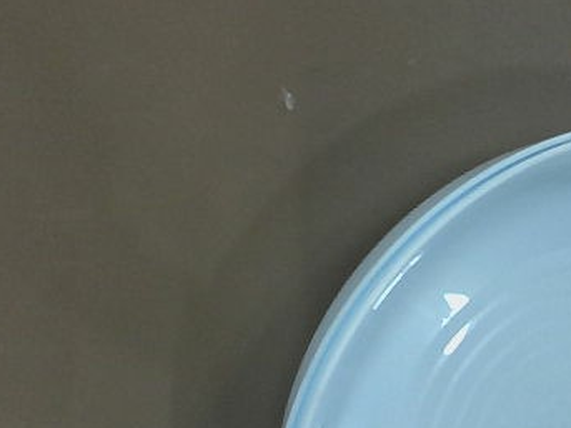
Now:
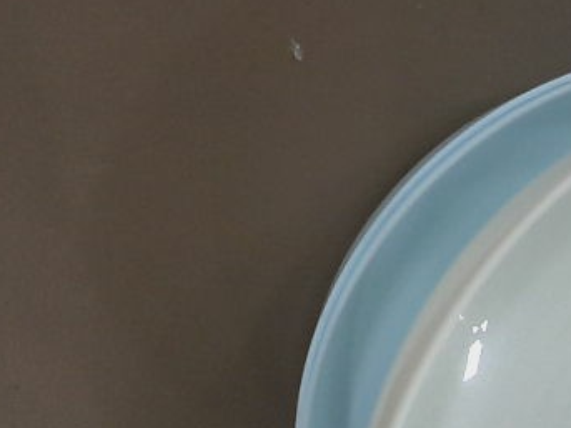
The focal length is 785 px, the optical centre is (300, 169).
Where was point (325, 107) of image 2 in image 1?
[313, 159]
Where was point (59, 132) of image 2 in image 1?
[34, 174]
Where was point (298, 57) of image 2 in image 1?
[289, 106]
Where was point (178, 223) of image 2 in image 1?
[155, 275]
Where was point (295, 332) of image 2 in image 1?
[269, 392]
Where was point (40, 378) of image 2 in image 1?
out of view
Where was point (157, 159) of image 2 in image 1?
[137, 206]
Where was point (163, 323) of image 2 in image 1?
[132, 382]
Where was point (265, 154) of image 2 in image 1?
[249, 205]
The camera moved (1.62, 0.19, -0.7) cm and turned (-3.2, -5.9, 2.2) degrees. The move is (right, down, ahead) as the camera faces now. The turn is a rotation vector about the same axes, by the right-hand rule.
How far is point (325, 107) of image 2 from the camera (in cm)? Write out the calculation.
In image 1: (313, 159)
Lens distortion: small
With the camera's turn undone = (313, 159) rotated by (3.2, 5.9, -2.2) degrees = (393, 113)
Parallax in x = 393 - 325 = 68 px
Pixels from centre = 393 - 300 = 93 px
Depth = (focal length * move right - pixels from centre * move ahead) / parallax = (785 * 1.62 - 93 * (-0.7)) / 68 = (1271.7 - (-65.1)) / 68 = 1336.8 / 68 = 19.7 cm
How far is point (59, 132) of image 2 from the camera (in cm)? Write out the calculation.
In image 1: (34, 174)
Lens distortion: small
With the camera's turn undone = (34, 174) rotated by (3.2, 5.9, -2.2) degrees = (121, 139)
Parallax in x = 121 - 59 = 62 px
Pixels from centre = 121 - 300 = -179 px
Depth = (focal length * move right - pixels from centre * move ahead) / parallax = (785 * 1.62 - (-179) * (-0.7)) / 62 = (1271.7 - 125.3) / 62 = 1146.4 / 62 = 18.5 cm
